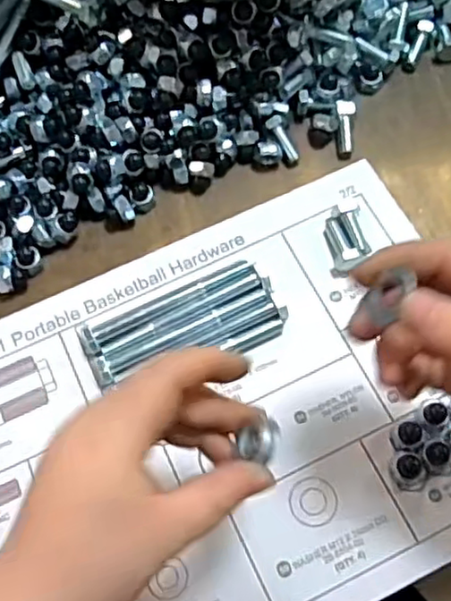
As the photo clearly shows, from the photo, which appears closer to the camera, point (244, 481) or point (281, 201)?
point (244, 481)

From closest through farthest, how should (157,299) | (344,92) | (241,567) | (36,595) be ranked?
1. (36,595)
2. (241,567)
3. (157,299)
4. (344,92)

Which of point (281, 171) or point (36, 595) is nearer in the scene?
point (36, 595)

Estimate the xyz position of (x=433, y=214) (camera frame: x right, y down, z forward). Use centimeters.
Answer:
(12.9, -5.4, 40.7)

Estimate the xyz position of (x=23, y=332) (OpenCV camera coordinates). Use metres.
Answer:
(-0.120, 0.019, 0.381)

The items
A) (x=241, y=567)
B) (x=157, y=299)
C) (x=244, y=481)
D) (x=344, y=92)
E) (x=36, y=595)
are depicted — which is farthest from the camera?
(x=344, y=92)

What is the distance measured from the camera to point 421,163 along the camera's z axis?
1.382 feet

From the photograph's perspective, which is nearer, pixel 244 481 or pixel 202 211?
pixel 244 481

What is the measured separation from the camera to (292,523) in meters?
0.339

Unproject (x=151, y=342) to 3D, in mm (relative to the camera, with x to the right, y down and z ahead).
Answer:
(-42, 23, 368)

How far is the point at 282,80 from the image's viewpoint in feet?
1.361

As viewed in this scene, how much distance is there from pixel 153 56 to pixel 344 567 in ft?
0.999

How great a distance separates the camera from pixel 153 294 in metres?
0.388

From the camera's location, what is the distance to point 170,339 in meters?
0.369

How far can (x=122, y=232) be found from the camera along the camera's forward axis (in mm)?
411

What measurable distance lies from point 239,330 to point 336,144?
0.147m

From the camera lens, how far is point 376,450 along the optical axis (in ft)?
1.157

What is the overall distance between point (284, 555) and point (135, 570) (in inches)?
5.00

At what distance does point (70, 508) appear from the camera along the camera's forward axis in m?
0.224

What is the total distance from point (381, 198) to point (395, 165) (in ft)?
0.095

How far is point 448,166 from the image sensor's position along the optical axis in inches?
16.53

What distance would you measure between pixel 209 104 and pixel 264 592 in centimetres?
28.1

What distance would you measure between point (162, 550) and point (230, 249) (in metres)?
0.207
